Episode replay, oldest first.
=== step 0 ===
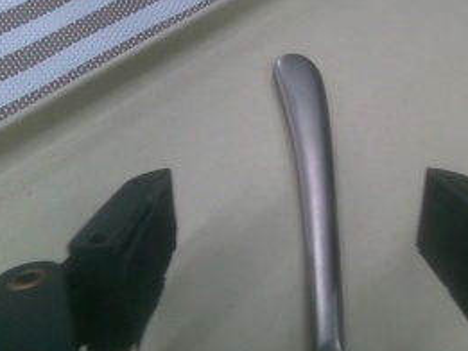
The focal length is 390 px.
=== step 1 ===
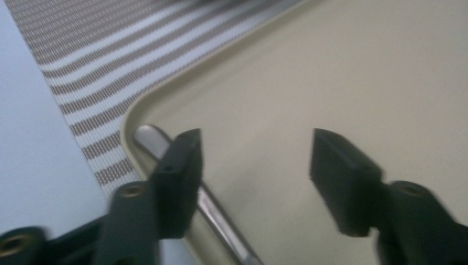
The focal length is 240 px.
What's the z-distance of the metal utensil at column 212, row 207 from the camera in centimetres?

14.2 cm

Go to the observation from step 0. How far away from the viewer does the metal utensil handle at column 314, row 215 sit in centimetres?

13.5 cm

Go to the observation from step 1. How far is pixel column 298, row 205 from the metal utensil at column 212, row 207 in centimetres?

5.1 cm

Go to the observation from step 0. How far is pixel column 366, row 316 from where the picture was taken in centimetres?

12.4 cm

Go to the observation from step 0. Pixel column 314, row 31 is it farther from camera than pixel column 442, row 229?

Yes

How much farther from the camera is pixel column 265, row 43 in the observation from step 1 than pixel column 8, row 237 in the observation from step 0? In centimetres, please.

7.4 cm

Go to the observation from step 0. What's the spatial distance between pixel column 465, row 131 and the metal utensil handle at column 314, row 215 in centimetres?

7.4 cm

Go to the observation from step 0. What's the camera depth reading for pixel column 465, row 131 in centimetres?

15.1 cm

